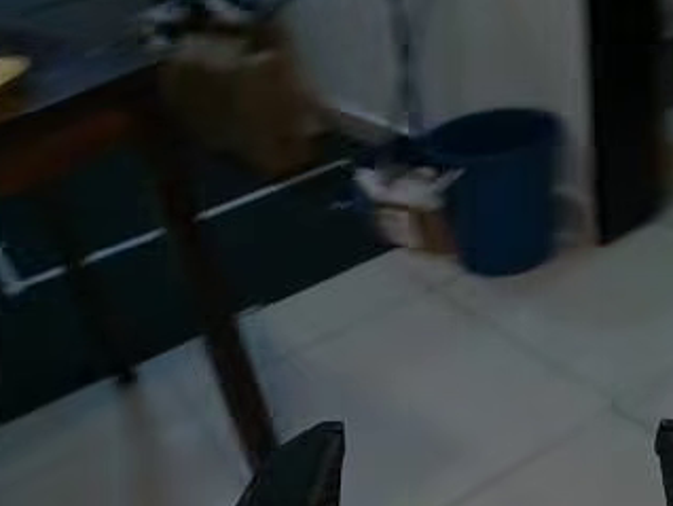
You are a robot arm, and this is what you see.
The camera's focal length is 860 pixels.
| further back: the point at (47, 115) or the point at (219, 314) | the point at (219, 314) |
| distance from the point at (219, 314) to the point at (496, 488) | 45.0 cm |
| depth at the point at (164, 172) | 94.6 cm |
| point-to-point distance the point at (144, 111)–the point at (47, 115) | 9.6 cm |
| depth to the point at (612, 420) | 120.0 cm |
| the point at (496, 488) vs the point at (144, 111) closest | the point at (144, 111) |
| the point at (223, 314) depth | 102.9 cm |
